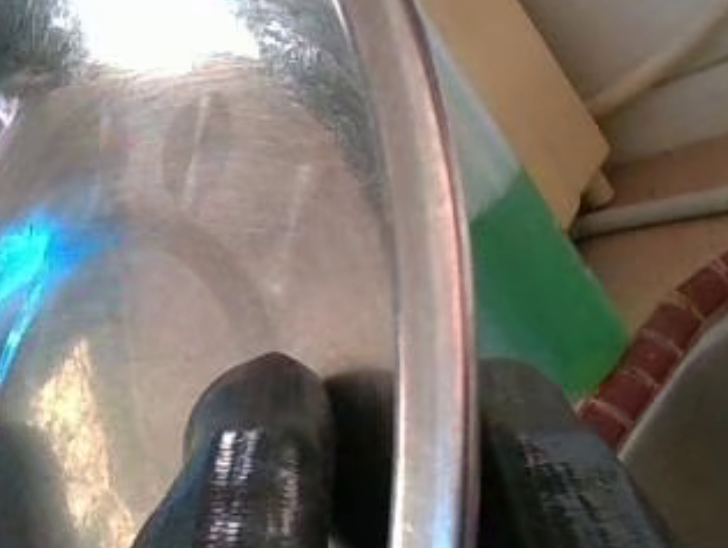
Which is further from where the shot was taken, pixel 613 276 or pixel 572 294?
pixel 613 276

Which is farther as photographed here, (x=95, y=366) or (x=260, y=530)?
(x=95, y=366)

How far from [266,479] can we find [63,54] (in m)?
0.11

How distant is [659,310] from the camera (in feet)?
1.17

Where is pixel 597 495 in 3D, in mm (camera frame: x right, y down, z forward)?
(17, 17, 69)

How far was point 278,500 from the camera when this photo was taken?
0.07 meters

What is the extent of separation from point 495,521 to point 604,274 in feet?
1.13

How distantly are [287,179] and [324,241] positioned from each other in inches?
0.49

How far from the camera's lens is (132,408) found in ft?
0.47

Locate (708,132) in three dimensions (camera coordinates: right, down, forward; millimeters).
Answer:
(160, -65, 446)

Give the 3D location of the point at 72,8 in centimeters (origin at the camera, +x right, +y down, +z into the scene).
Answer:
(-4.8, -4.4, 15.3)

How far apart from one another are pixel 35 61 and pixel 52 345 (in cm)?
5.1

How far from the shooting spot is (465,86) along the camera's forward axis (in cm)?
31.7

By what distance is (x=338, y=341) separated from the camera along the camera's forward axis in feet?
0.36

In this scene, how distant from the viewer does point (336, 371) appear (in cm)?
10.7

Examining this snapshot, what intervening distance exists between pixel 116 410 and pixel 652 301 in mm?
267

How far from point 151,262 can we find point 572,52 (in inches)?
14.25

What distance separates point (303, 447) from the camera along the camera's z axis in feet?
0.24

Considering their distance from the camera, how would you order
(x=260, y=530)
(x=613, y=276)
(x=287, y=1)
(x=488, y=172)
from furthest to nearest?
(x=613, y=276) → (x=488, y=172) → (x=287, y=1) → (x=260, y=530)

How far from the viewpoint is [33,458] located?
161 mm

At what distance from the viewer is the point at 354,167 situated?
0.11 m

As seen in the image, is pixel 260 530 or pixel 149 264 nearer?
pixel 260 530

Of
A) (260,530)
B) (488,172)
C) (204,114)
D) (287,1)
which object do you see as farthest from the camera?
(488,172)
